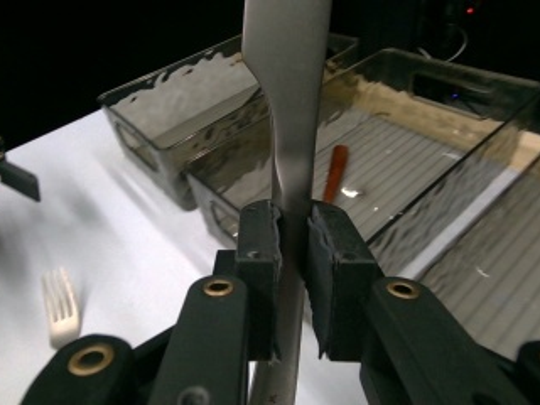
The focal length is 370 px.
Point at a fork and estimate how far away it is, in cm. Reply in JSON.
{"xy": [59, 299], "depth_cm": 30.4}
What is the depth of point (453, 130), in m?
0.367
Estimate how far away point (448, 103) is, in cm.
36.1
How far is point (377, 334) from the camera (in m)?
0.068
